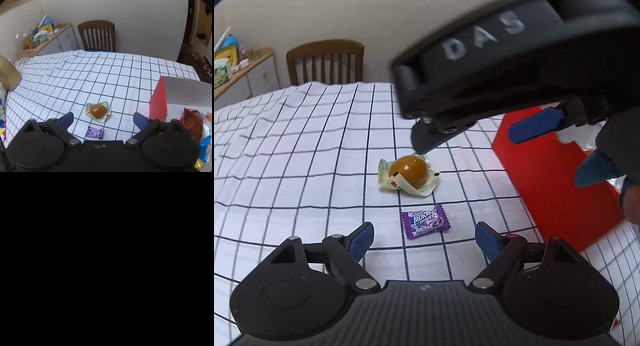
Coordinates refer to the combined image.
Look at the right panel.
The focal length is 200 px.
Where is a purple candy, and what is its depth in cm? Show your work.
Pixel: (425, 224)
Edges: (403, 226), (446, 215)
Apparent size = √((446 - 403)² + (226 - 215)²) = 44 px
True size ≈ 4.3 cm
Depth = focal length × true size / apparent size = 200 × 4.3 / 44 = 19.5 cm
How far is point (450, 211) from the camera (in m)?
0.206
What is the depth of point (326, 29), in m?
0.682
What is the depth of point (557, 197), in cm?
17.3
